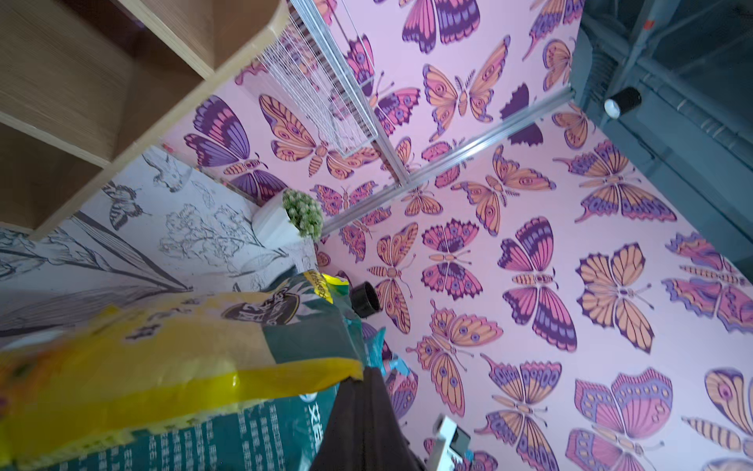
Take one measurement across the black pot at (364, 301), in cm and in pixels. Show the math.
Physical size ≈ 8.4 cm
Edge pixels: (357, 286), (371, 314)
Size in pixels = √((371 − 357)² + (314 − 286)²) = 31 px
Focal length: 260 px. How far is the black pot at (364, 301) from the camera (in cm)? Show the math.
Depth = focal length × physical size ÷ size in pixels = 260 × 8.4 ÷ 31 = 70.5 cm
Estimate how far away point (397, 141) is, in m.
0.761
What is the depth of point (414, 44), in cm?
56.2
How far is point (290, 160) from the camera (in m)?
0.696
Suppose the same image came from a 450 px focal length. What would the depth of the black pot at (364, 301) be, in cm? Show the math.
Depth = focal length × physical size ÷ size in pixels = 450 × 8.4 ÷ 31 = 121.9 cm
